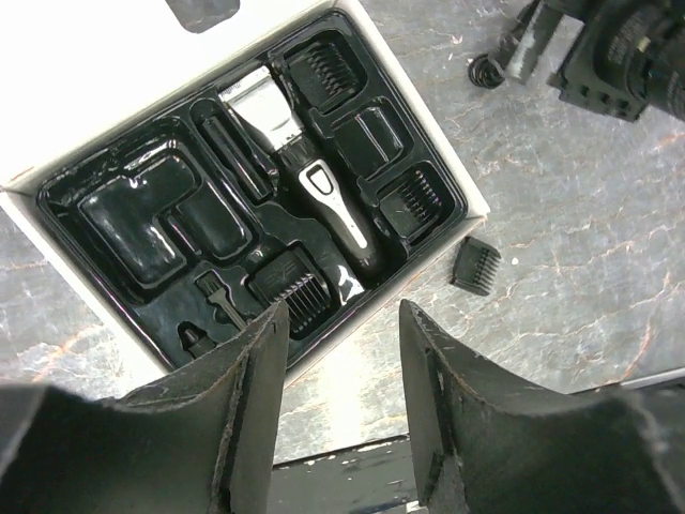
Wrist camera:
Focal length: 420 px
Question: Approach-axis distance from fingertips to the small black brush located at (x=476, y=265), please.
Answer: 0.171 m.

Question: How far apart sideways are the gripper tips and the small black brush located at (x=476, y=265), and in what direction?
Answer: Right by 0.125 m.

